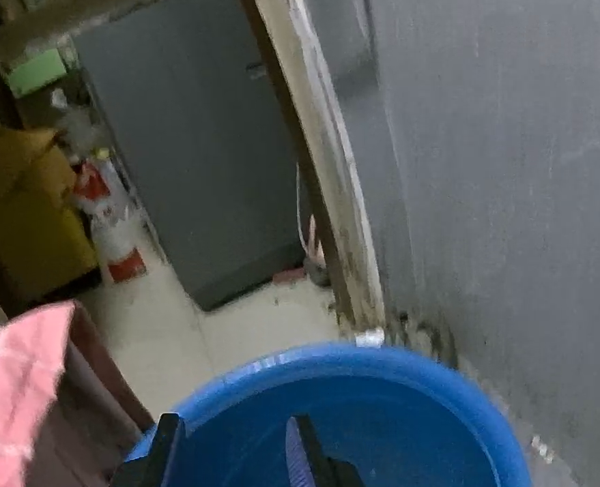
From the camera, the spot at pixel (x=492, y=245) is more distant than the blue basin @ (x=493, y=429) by 15.7in.
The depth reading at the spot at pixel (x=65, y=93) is 53.3in.
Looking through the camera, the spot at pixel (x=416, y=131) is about 26.8in away.
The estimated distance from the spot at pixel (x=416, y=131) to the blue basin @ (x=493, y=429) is 22.1in.
